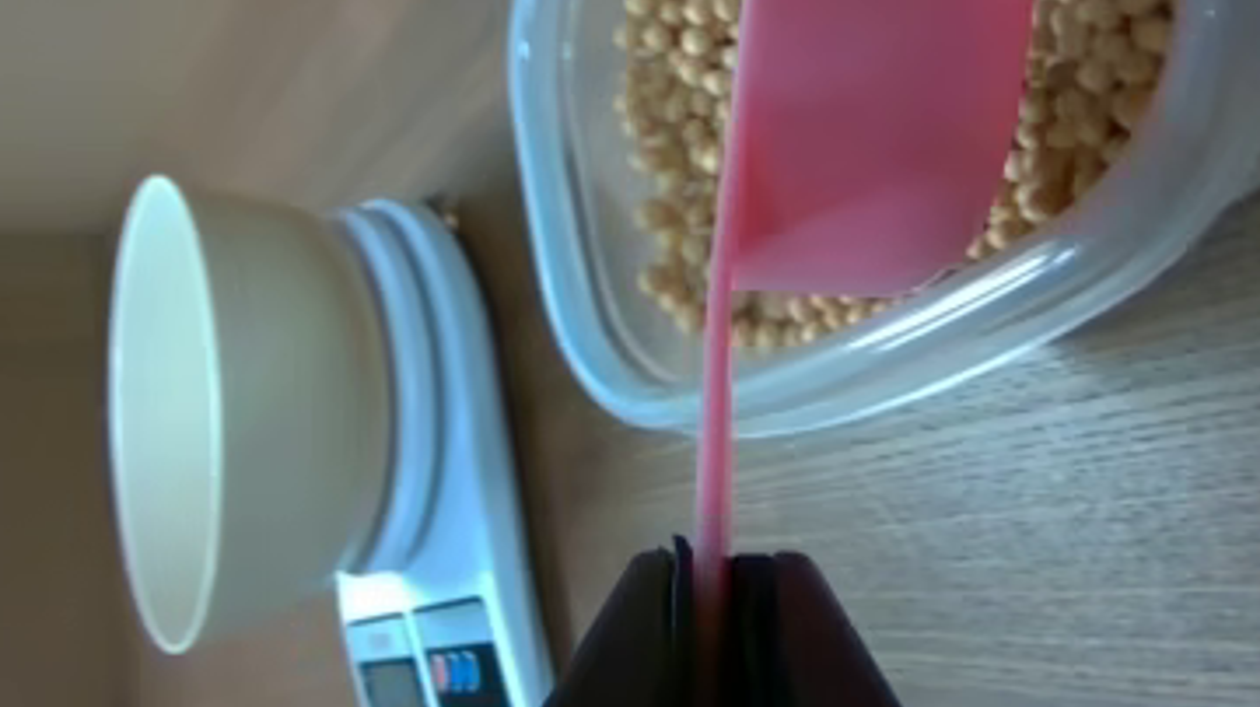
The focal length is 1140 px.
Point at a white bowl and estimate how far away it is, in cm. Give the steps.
Pixel: (253, 435)
Edge pixels: (250, 201), (250, 617)
Span in the image = 617 - 201 = 416 px
Real span: about 13.5 cm
Distance = focal length * real span / span in the image = 1140 * 13.5 / 416 = 37.0 cm
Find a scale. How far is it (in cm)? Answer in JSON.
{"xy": [432, 589], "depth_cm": 40.6}
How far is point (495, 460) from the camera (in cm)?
38.7
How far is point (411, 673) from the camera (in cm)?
43.2
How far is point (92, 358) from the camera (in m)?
1.09
